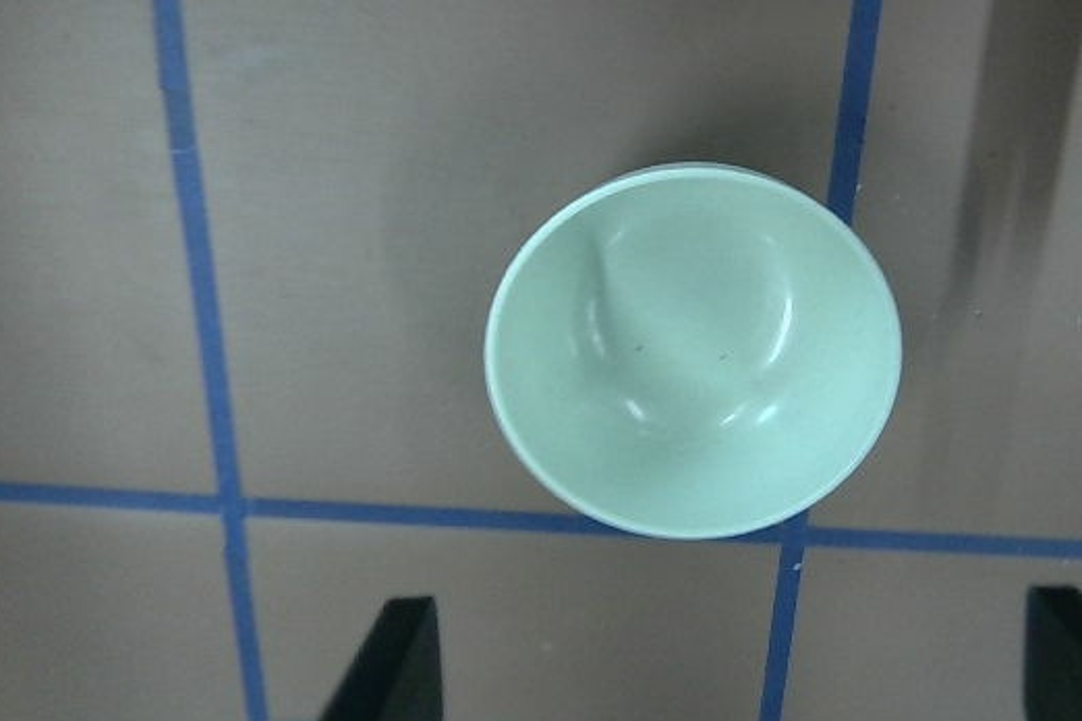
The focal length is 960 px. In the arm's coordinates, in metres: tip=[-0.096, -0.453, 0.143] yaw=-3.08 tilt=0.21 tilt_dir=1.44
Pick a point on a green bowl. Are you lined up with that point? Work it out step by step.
Green bowl: at (695, 326)
Going straight down, the gripper lands at: (711, 292)
Error right in the image ≈ -0.006 m
Error up in the image ≈ -0.013 m
Image right, in the arm's axes = (cos(yaw), sin(yaw)) = (cos(-3.08), sin(-3.08)) = (-0.998, -0.062)
Image up, in the arm's axes = (-sin(yaw), cos(yaw)) = (0.062, -0.998)
Move = error right × image right + error up × image up = -0.006 × (-0.998, -0.062) + (-0.013) × (0.062, -0.998) = (0.005, 0.013) m
Target = tip + move = (-0.096, -0.453) + (0.005, 0.013) = (-0.091, -0.440) m
Distance to move = √(0.005² + 0.013²) = 0.014 m
Lined up (within 0.02 m)? 0.014 < 0.02, so yes
